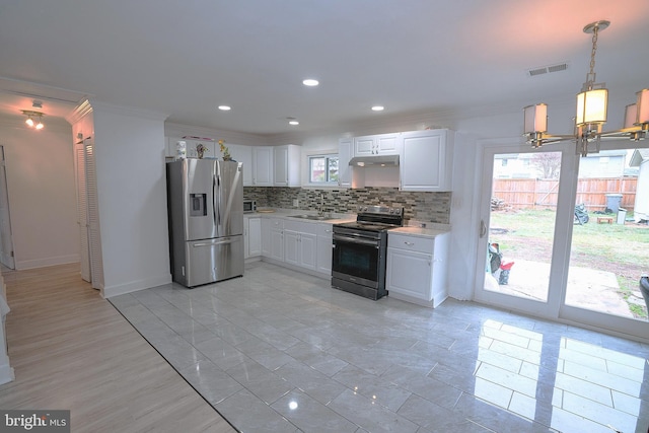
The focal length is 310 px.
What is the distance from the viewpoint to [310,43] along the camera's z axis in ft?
6.91

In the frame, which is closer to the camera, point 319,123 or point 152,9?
point 152,9

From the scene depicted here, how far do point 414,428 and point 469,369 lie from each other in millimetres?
888

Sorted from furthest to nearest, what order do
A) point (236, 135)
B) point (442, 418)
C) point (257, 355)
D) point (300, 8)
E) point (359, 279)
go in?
point (236, 135) > point (359, 279) > point (257, 355) > point (442, 418) > point (300, 8)

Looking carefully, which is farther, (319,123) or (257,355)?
(319,123)

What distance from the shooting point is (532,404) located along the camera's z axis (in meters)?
2.15

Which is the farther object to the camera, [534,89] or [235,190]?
[235,190]

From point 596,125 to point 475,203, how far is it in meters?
2.32

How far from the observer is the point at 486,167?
387 centimetres

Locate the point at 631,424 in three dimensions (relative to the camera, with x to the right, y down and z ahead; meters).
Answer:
(1.97, 1.34, 1.98)

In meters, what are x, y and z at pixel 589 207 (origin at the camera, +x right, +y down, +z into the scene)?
(2.84, -0.10, 3.31)

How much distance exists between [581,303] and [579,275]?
12.1 inches

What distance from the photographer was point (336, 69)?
102 inches

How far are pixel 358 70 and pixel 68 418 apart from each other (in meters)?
3.23

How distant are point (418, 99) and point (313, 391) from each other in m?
3.10

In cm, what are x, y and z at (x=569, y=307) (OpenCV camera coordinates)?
(273, 102, 344)

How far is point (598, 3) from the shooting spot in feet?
5.26

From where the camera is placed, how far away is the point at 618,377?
2.46 meters

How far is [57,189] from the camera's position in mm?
5535

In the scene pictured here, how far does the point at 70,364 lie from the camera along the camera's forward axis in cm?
255

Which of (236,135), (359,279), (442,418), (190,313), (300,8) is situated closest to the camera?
(300,8)

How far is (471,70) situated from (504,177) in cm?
174

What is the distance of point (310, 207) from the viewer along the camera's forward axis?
231 inches
